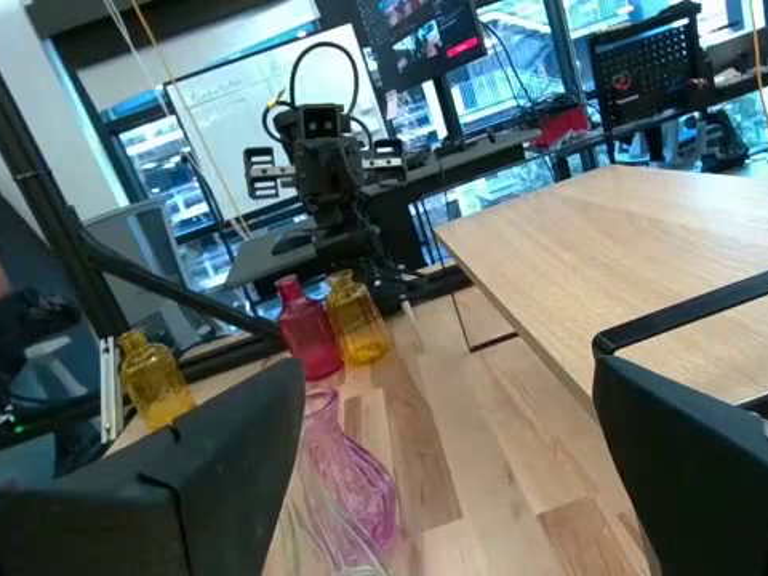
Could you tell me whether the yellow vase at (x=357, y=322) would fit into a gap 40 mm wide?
nope
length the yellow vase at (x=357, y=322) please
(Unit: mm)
114 mm
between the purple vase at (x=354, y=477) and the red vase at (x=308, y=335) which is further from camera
the red vase
